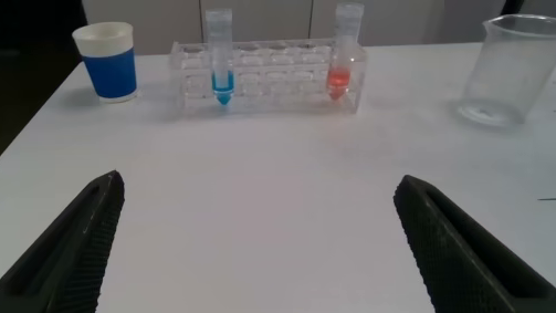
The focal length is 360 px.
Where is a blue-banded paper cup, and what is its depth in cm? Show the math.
Position in the image: (103, 39)
Opposite edges: (102, 22), (108, 102)
Size in the image = sqrt((108 - 102)**2 + (102 - 22)**2) = 80 px
Real size ~ 10.7 cm
Distance = focal length * real size / size in the image = 360 * 10.7 / 80 = 48.1 cm
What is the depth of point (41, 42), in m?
3.086
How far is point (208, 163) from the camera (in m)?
0.389
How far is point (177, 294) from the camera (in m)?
0.265
